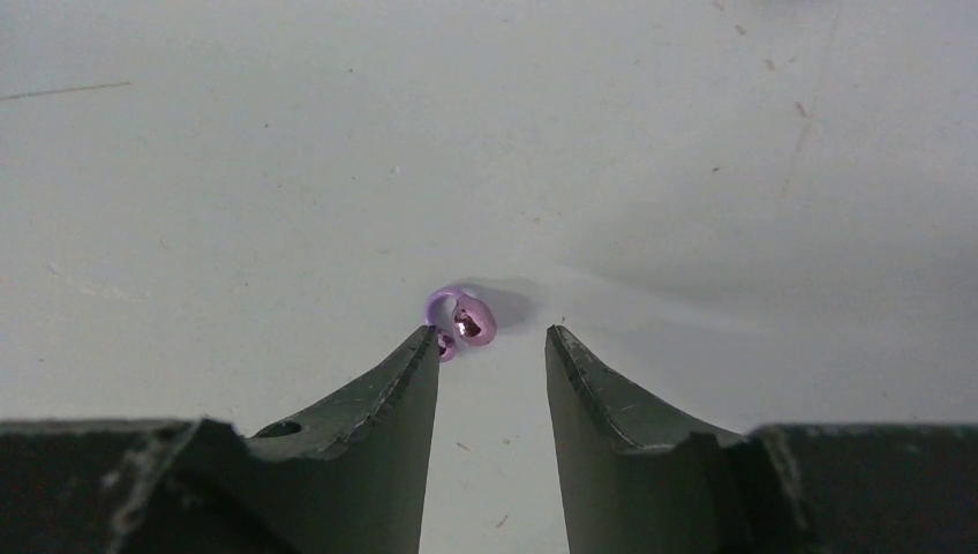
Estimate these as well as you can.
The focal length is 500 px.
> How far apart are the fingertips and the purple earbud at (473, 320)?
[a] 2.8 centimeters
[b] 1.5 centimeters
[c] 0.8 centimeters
a
